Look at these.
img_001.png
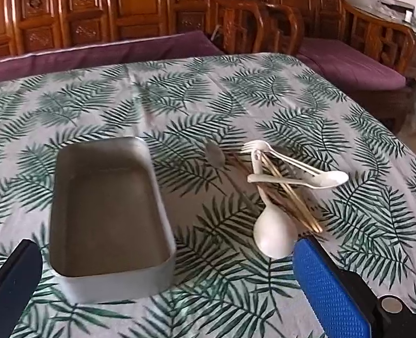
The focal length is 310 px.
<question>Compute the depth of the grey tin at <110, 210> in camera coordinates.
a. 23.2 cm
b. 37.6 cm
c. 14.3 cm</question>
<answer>b.</answer>
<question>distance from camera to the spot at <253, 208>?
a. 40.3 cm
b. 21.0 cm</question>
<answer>a.</answer>
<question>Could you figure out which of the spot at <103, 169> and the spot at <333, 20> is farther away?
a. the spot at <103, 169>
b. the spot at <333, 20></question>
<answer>b.</answer>
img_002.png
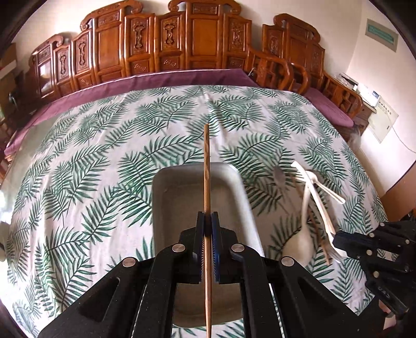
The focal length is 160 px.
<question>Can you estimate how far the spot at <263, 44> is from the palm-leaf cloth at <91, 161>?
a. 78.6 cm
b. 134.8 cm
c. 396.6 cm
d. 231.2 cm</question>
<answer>b.</answer>
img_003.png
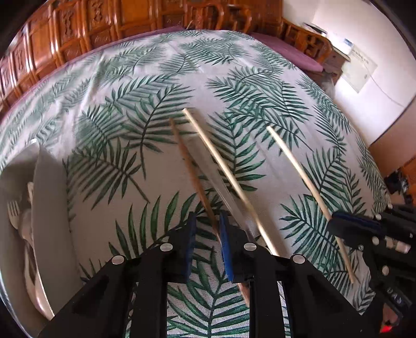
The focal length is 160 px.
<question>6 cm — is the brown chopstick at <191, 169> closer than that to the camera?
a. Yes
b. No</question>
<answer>b.</answer>
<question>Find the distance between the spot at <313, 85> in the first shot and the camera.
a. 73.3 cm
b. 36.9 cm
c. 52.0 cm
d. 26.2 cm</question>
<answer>a.</answer>
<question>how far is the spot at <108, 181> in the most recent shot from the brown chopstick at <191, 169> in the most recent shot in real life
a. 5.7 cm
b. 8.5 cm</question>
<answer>b.</answer>
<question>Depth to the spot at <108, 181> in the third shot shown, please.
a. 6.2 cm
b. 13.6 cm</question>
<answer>b.</answer>
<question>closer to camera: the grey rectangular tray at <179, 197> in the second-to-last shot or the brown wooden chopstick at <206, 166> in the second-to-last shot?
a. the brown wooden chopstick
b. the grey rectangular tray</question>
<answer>a.</answer>
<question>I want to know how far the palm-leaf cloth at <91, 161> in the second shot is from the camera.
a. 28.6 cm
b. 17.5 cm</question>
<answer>a.</answer>
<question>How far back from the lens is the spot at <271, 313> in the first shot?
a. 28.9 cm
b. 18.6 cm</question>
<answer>a.</answer>
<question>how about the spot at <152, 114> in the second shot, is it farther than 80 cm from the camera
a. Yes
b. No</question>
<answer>b.</answer>
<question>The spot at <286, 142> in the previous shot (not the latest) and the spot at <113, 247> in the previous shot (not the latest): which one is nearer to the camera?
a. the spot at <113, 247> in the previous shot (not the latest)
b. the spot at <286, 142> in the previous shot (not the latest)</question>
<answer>a.</answer>
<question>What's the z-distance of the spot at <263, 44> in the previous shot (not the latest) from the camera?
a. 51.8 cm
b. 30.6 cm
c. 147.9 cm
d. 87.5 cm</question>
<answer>d.</answer>
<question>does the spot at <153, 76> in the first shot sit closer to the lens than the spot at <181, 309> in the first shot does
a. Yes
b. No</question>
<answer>b.</answer>
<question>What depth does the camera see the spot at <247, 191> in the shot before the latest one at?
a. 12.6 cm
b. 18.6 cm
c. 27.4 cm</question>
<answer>c.</answer>
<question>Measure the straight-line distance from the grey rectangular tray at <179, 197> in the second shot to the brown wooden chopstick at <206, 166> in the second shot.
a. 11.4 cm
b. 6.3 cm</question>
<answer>a.</answer>
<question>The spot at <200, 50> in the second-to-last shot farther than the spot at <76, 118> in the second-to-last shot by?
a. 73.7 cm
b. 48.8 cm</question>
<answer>b.</answer>
